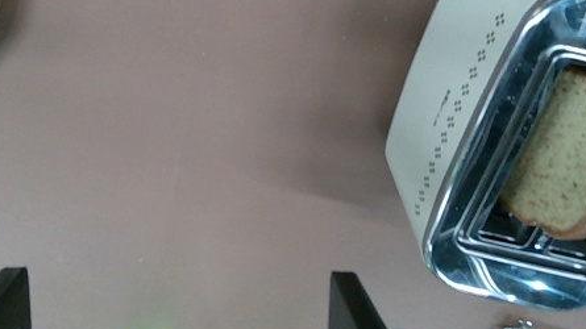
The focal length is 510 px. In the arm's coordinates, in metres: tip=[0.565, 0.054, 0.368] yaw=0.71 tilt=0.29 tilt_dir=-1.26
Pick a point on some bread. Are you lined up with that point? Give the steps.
Bread: at (570, 154)
Going straight down, the gripper lands at: (245, 18)
Error right in the image ≈ 0.216 m
Error up in the image ≈ -0.038 m
Image right, in the arm's axes = (cos(yaw), sin(yaw)) = (cos(0.71), sin(0.71)) = (0.758, 0.652)
Image up, in the arm's axes = (-sin(yaw), cos(yaw)) = (-0.652, 0.758)
Move = error right × image right + error up × image up = 0.216 × (0.758, 0.652) + (-0.038) × (-0.652, 0.758) = (0.189, 0.112) m
New position = tip + move = (0.565, 0.054) + (0.189, 0.112) = (0.754, 0.166) m
Length of the move = √(0.189² + 0.112²) = 0.220 m
Lined up (within 0.02 m)? 0.220 ≥ 0.02, so no
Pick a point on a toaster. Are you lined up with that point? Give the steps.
Toaster: at (510, 141)
Going straight down, the gripper lands at: (245, 18)
Error right in the image ≈ 0.186 m
Error up in the image ≈ -0.038 m
Image right, in the arm's axes = (cos(yaw), sin(yaw)) = (cos(0.71), sin(0.71)) = (0.758, 0.652)
Image up, in the arm's axes = (-sin(yaw), cos(yaw)) = (-0.652, 0.758)
Move = error right × image right + error up × image up = 0.186 × (0.758, 0.652) + (-0.038) × (-0.652, 0.758) = (0.166, 0.092) m
New position = tip + move = (0.565, 0.054) + (0.166, 0.092) = (0.731, 0.146) m
Length of the move = √(0.166² + 0.092²) = 0.190 m
Lined up (within 0.02 m)? 0.190 ≥ 0.02, so no
